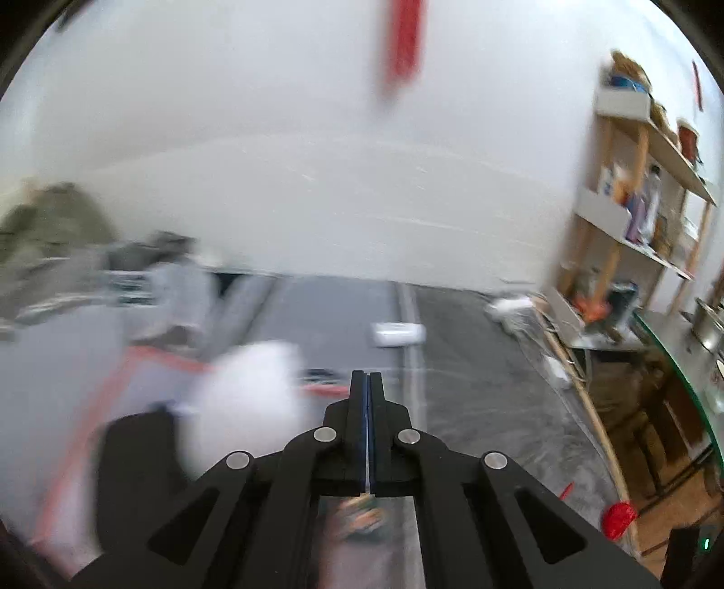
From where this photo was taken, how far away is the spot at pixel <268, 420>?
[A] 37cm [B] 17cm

[B] 17cm

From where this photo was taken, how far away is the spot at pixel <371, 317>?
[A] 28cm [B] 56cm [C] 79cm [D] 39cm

[B] 56cm

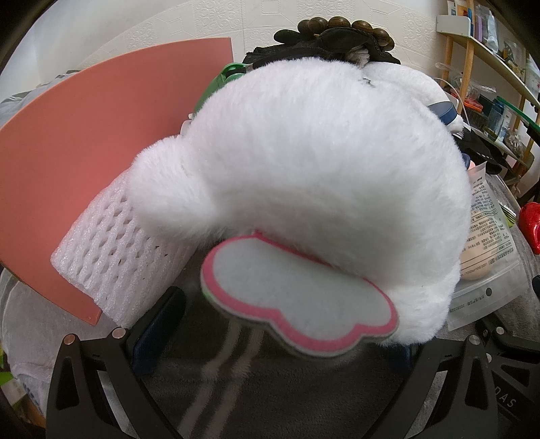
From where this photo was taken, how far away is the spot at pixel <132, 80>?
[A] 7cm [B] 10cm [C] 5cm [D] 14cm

[B] 10cm

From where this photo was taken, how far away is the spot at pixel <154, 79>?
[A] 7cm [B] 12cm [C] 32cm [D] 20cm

[B] 12cm

